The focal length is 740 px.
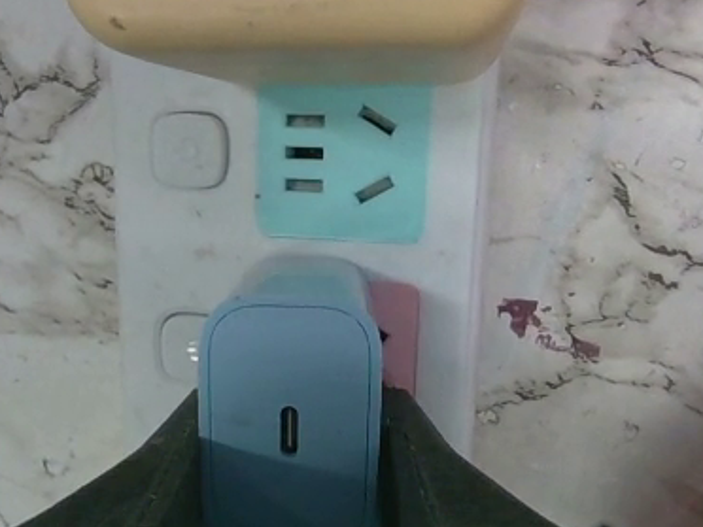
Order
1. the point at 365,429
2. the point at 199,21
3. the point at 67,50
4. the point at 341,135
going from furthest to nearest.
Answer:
the point at 67,50 → the point at 341,135 → the point at 365,429 → the point at 199,21

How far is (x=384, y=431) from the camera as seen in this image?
0.414ft

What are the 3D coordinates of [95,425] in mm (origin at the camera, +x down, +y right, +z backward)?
(46, -73, -207)

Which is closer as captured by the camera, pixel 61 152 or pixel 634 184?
pixel 634 184

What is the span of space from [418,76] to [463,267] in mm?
40

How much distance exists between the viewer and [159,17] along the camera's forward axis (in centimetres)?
9.2

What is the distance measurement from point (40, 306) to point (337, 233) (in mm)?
103

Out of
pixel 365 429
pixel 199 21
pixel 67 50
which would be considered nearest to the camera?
pixel 199 21

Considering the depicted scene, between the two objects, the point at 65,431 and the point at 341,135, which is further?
the point at 65,431

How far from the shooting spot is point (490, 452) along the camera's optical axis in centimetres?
18.1

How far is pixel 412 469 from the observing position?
99 mm

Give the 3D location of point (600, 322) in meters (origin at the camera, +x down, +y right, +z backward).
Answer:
(0.014, 0.057, -0.170)

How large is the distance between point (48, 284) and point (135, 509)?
13.4 cm

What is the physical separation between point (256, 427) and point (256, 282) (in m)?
0.026

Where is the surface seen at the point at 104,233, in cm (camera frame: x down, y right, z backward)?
(-0.8, -6.6, -19.7)

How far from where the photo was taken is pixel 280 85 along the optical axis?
5.48 inches

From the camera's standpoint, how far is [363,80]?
133mm

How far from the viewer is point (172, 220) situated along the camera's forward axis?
0.152 m

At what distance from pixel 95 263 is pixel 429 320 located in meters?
0.098

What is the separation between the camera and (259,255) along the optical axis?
0.151 meters

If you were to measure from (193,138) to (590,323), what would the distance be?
0.097m

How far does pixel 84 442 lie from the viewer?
0.209 meters
